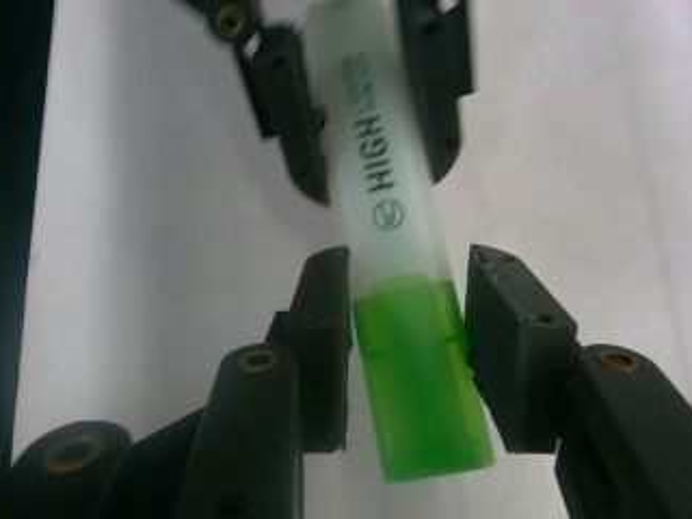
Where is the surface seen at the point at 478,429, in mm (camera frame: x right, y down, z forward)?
(23, 30, 81)

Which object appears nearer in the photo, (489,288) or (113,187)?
(489,288)

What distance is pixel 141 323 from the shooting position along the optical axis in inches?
5.77

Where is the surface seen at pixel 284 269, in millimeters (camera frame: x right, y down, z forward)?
(-19, 3, 148)

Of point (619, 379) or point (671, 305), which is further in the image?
point (671, 305)

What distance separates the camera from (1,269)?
0.19 m

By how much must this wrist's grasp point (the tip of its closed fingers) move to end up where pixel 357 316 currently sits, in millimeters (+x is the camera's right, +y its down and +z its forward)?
(-12, 4, -25)

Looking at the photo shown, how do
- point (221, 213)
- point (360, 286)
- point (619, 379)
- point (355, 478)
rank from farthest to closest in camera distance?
point (221, 213) → point (355, 478) → point (360, 286) → point (619, 379)

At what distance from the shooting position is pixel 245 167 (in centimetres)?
15.6

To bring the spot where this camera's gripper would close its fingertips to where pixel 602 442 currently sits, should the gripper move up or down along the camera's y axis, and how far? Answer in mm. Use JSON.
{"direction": "down", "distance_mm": 16}

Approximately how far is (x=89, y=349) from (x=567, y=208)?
6.09 inches

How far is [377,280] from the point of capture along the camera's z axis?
0.281ft

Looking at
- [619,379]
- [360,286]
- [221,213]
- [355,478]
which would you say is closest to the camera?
[619,379]

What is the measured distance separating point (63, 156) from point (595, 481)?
0.17m

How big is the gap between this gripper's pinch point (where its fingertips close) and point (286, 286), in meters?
0.05

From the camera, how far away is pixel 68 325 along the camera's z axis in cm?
14.7

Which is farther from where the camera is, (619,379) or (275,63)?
(275,63)

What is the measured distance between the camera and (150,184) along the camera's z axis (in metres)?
0.16

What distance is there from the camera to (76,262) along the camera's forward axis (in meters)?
0.15

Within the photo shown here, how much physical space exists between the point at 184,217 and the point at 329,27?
0.268 feet

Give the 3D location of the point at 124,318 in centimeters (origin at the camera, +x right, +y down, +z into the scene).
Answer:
(-6.8, 1.8, 14.7)

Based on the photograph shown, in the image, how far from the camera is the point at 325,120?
95 mm

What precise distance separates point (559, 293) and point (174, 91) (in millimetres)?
143

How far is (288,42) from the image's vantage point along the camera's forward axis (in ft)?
0.31

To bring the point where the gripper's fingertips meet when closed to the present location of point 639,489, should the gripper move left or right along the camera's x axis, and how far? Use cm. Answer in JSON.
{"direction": "right", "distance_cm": 1.7}

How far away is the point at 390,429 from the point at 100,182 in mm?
128
